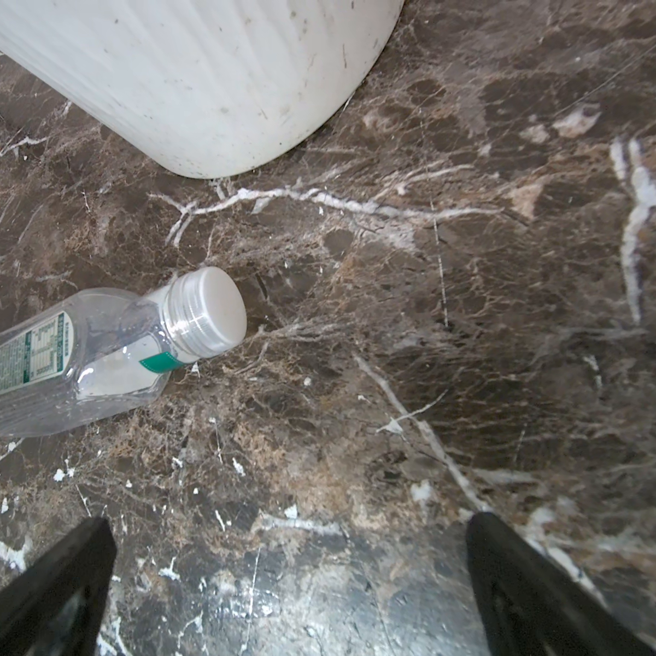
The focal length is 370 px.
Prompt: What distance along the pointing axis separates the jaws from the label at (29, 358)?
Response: 10.4 cm

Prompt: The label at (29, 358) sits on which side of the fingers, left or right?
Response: Left

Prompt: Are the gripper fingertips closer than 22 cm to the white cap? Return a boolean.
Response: True

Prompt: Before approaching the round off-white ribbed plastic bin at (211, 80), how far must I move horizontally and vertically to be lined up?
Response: 3.3 cm left and 10.5 cm up

